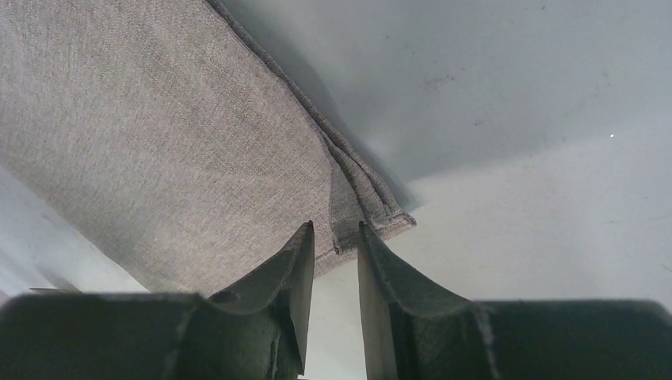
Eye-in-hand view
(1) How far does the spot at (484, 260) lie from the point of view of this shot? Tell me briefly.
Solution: Along the camera's viewing axis, the spot at (484, 260) is 161mm out.
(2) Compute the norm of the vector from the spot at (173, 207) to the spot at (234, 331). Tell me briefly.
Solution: A straight line from the spot at (173, 207) to the spot at (234, 331) would be 213mm long.
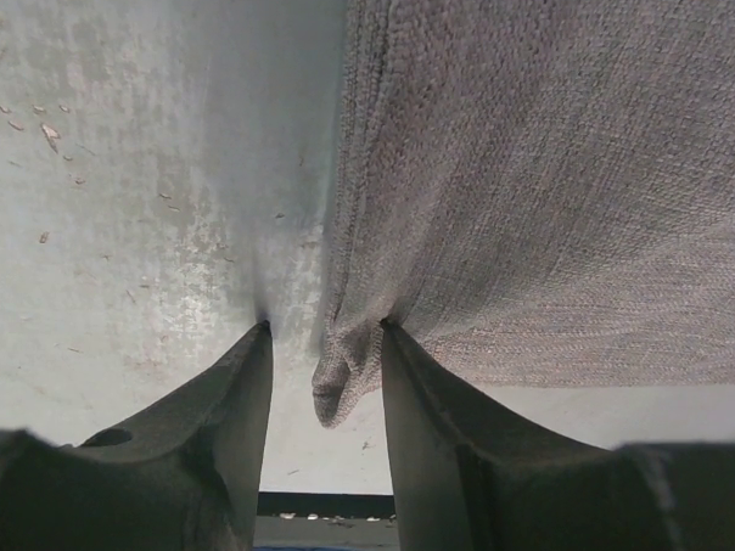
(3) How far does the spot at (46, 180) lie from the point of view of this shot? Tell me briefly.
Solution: Along the camera's viewing axis, the spot at (46, 180) is 102mm out.
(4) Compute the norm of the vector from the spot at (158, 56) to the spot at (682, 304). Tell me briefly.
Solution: A straight line from the spot at (158, 56) to the spot at (682, 304) would be 144mm long.
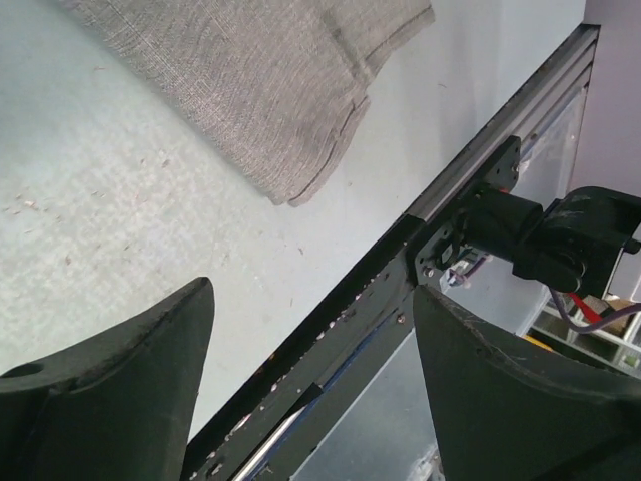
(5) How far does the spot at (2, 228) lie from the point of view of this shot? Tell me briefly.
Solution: Along the camera's viewing axis, the spot at (2, 228) is 163mm out.
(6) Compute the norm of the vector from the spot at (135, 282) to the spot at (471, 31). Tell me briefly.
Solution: A straight line from the spot at (135, 282) to the spot at (471, 31) would be 310mm long.
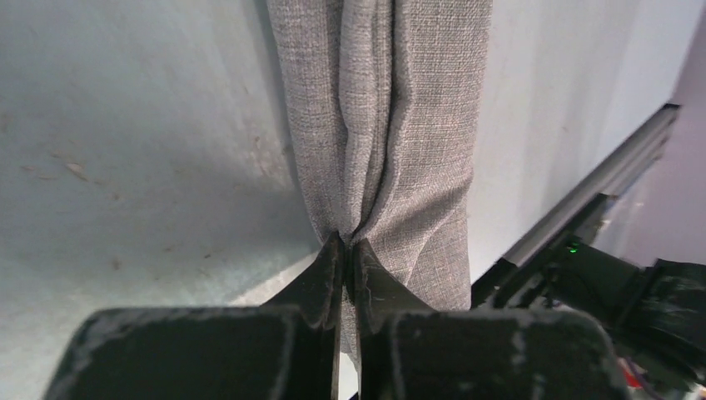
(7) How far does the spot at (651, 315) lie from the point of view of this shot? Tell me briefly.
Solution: Along the camera's viewing axis, the spot at (651, 315) is 276mm out.
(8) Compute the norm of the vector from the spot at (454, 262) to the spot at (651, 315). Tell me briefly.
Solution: A straight line from the spot at (454, 262) to the spot at (651, 315) would be 208mm long.
